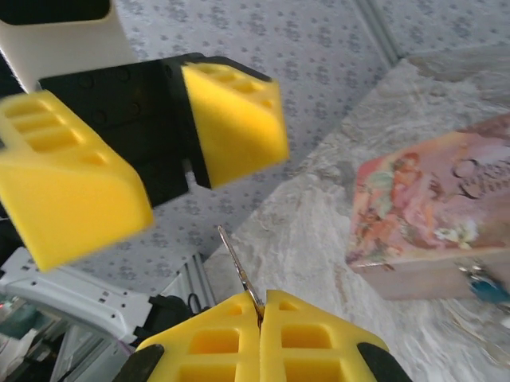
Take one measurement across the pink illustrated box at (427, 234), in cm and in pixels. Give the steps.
Real size: about 19.4 cm
Opposite edges: (427, 141), (427, 298)
Size in the image = 298 - 141 = 157 px
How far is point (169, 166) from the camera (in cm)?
15.9
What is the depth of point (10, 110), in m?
0.091
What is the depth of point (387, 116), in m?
0.646
